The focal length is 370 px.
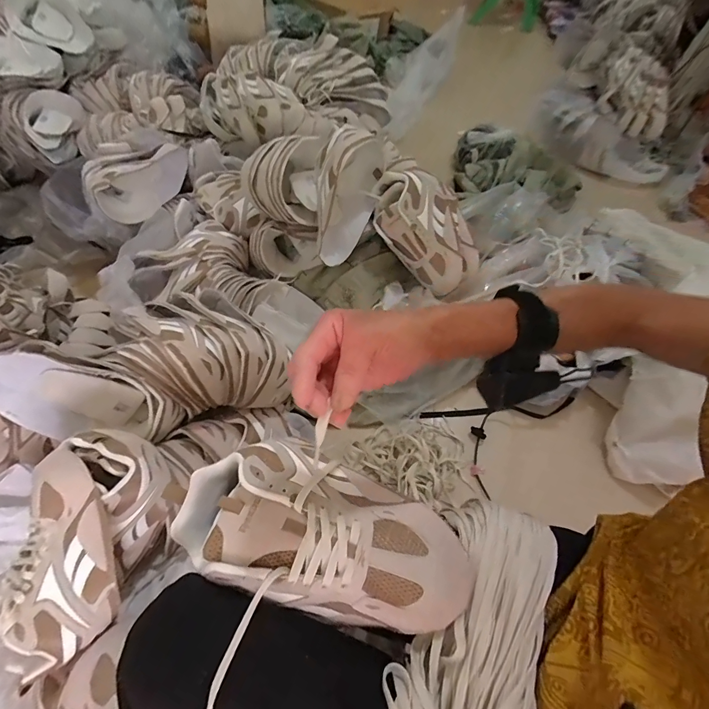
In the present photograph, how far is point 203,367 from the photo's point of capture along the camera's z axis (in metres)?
0.588

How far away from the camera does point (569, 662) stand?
0.281m

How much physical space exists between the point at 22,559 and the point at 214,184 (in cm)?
77.6

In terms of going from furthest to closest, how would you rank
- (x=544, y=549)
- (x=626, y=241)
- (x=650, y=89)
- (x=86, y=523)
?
(x=650, y=89) > (x=626, y=241) > (x=86, y=523) > (x=544, y=549)

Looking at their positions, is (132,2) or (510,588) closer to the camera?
(510,588)

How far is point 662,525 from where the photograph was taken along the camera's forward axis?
0.941ft

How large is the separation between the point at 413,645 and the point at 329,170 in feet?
2.343

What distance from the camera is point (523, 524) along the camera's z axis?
1.229 ft

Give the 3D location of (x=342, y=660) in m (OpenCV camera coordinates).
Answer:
(-0.010, 0.257, 0.306)

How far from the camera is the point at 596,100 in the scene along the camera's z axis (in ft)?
4.531

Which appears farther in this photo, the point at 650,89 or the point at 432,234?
the point at 650,89

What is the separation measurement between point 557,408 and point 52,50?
1.662m

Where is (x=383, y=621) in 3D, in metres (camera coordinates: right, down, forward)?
(0.025, 0.233, 0.318)

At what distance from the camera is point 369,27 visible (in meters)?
1.647

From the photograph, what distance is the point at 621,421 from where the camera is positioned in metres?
0.777

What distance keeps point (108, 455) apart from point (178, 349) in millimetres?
176

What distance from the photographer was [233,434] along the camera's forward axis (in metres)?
0.680

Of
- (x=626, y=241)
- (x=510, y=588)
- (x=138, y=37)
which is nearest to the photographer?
(x=510, y=588)

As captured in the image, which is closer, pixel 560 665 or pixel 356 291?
pixel 560 665

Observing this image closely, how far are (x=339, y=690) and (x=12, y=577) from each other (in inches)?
17.83

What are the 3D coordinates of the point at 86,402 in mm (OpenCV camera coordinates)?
(-447, 80, 609)

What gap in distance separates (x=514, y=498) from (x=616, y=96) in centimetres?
148.7

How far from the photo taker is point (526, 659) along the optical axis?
0.947ft
